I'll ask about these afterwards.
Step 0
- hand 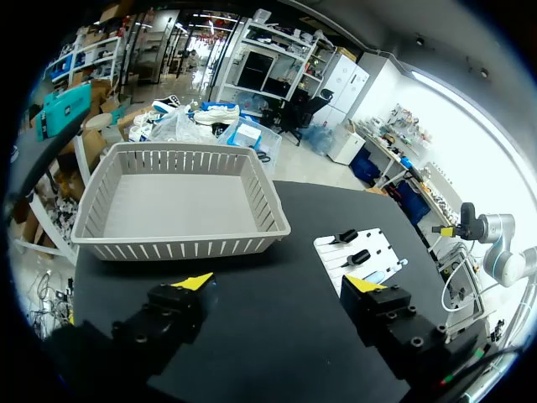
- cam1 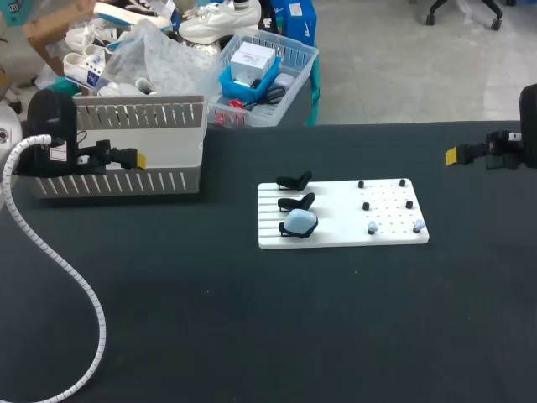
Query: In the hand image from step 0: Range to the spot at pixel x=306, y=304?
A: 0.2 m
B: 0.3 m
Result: B
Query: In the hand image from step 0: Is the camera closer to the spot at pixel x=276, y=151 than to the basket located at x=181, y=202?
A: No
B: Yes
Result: A
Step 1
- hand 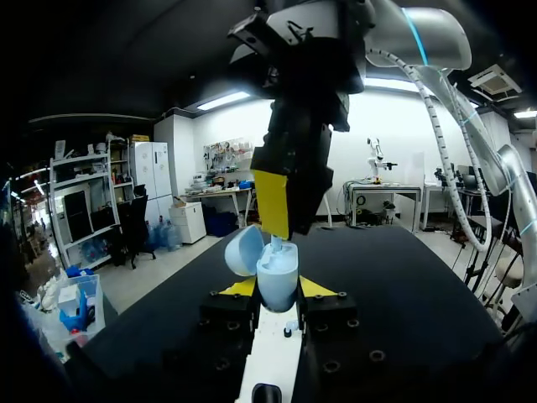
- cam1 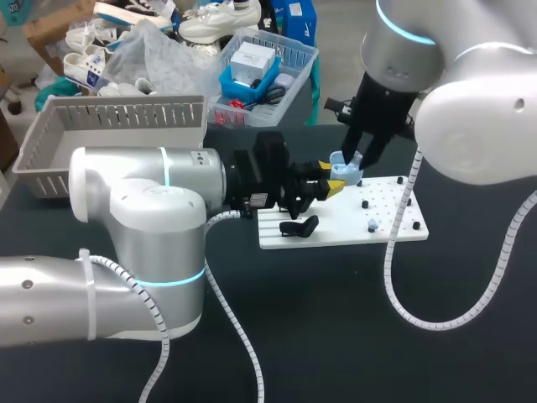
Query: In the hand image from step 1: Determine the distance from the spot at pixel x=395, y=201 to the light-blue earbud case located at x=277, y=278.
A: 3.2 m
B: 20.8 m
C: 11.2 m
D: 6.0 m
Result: A
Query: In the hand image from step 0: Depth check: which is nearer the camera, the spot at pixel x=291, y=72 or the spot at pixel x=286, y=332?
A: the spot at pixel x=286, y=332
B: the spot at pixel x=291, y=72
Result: A
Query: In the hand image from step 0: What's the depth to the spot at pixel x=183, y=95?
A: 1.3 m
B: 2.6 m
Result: B
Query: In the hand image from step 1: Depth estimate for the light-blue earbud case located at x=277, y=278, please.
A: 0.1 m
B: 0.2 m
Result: A
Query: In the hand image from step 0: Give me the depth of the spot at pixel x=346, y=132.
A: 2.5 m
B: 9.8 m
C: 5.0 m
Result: A
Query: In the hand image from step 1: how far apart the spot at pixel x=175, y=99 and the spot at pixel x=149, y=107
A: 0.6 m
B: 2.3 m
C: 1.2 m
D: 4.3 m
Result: A
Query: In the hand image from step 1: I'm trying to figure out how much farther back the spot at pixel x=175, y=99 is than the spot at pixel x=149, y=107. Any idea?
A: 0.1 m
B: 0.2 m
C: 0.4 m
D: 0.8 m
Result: C
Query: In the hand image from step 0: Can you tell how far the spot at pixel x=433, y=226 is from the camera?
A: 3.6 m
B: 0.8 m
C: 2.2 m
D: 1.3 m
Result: C
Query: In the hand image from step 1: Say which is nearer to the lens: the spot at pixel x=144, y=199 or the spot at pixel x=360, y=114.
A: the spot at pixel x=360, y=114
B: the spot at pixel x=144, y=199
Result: B
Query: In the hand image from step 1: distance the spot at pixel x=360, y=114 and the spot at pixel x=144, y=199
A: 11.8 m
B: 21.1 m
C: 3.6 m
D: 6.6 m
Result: C
